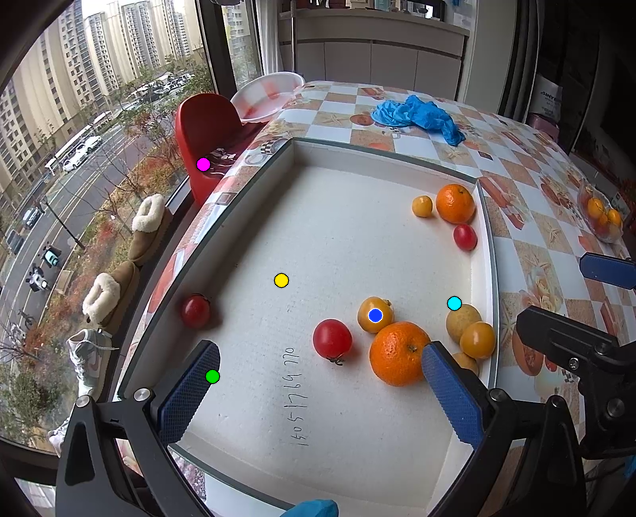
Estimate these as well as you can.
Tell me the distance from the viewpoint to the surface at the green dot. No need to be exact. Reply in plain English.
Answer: 4 inches or so.
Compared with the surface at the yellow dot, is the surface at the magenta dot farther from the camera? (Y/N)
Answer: Y
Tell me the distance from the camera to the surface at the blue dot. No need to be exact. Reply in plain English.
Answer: The camera is 6 inches from the surface at the blue dot.
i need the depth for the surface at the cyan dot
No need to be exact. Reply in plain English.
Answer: Approximately 7 inches.
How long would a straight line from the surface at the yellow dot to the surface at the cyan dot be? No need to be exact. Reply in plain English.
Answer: Just about 5 inches.
